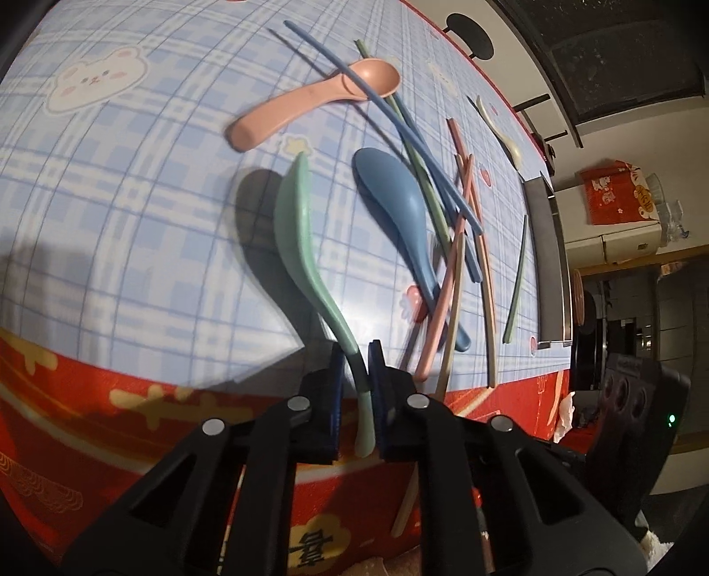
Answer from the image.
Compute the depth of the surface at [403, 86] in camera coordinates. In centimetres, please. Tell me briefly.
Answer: The depth is 20.6cm.
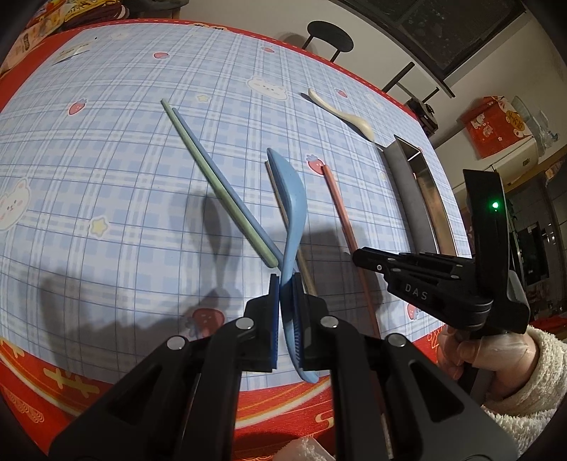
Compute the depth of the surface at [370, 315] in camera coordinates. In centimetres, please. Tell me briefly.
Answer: The depth is 21.1cm.
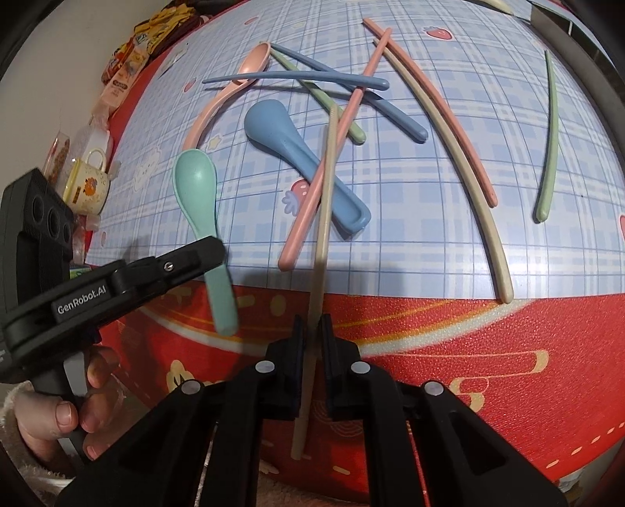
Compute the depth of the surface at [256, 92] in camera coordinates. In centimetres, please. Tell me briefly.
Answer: The depth is 18.1cm.
